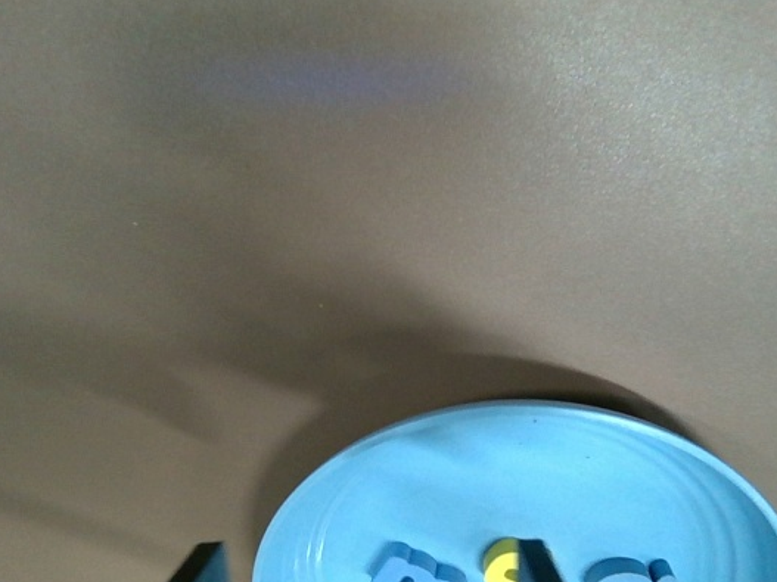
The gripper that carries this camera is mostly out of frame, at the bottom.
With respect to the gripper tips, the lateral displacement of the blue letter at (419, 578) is 15mm right.
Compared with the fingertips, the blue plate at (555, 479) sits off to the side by 63mm right.
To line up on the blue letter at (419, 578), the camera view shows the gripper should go down.
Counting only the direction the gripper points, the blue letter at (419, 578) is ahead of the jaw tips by 54mm.
